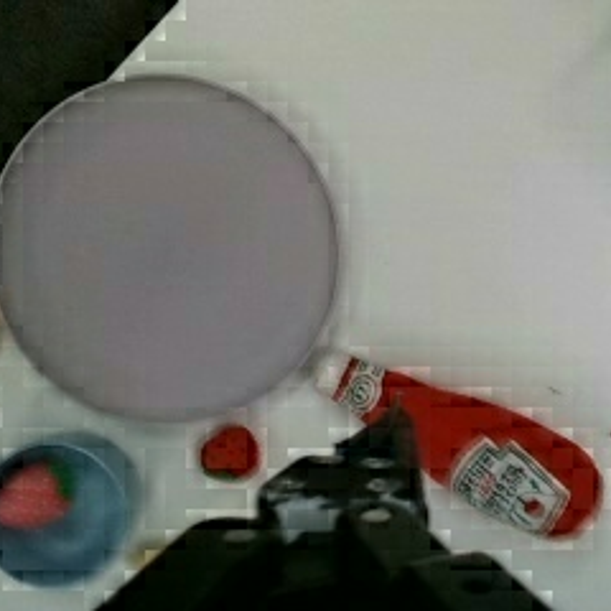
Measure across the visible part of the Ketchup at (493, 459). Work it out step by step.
Physical span ≈ 21.5 cm
Endpoints: (318, 372), (594, 509)
Span in the image = sqrt((594 - 318)^2 + (509 - 372)^2) = 308 px
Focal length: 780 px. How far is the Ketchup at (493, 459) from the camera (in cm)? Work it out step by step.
Distance = focal length * physical span / span in the image = 780 * 21.5 / 308 = 54.4 cm
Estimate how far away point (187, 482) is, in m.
0.572
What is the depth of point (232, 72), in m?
0.576
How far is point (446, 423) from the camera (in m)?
0.547
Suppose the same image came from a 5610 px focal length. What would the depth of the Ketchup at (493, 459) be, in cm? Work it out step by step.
Distance = focal length * physical span / span in the image = 5610 * 21.5 / 308 = 391.6 cm
